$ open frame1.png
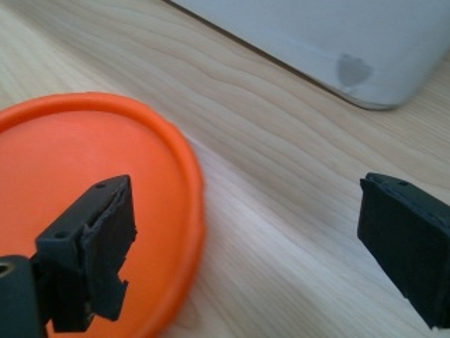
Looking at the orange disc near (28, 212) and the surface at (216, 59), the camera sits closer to the orange disc near (28, 212).
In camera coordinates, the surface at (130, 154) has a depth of 17.3 cm.
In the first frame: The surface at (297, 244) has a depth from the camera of 14.4 cm.
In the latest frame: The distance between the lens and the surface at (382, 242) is 8.2 cm.
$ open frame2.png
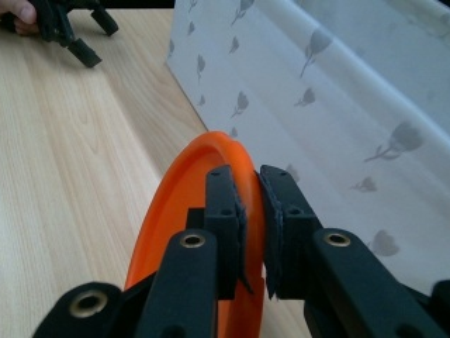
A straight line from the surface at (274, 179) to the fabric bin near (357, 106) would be 13.7 cm long.
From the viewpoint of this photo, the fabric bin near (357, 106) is 20.9 cm away.
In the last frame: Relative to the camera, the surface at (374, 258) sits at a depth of 6.6 cm.
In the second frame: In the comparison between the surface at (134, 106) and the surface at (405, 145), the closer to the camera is the surface at (405, 145).
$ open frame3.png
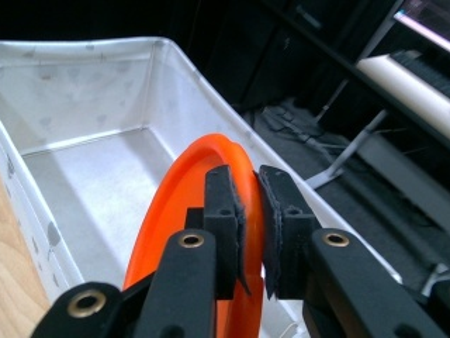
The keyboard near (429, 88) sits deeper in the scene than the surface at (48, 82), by 76.9 cm.
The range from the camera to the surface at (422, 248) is 172.9 cm.
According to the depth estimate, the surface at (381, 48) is 170.0 cm from the camera.
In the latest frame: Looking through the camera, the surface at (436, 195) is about 152.6 cm away.
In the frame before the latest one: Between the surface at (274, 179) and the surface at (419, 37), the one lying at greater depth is the surface at (419, 37).
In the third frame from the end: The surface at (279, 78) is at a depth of 19.6 cm.
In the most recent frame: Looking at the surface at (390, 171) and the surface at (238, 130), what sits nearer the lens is the surface at (238, 130).
